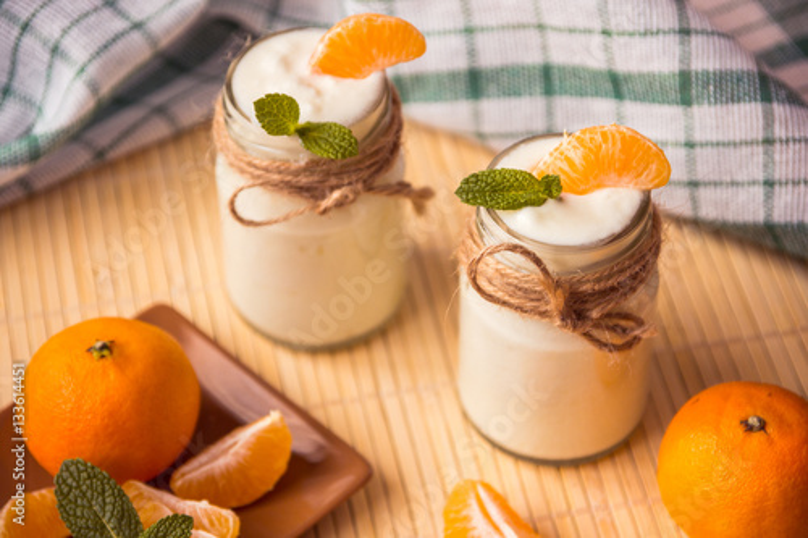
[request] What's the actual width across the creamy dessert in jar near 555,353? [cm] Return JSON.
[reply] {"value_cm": 6.2}
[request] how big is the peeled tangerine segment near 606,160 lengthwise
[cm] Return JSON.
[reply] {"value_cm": 4.1}
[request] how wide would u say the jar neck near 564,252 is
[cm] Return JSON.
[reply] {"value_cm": 5.2}
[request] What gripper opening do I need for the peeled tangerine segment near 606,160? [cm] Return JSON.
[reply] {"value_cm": 1.9}
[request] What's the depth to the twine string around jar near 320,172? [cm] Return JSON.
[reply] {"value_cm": 55.8}
